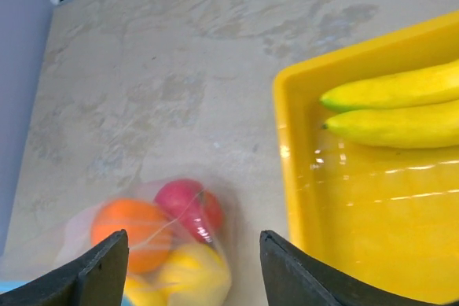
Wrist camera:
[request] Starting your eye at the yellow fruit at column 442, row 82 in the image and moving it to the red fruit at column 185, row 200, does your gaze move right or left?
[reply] left
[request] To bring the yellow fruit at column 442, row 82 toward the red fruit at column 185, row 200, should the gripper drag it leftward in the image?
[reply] yes
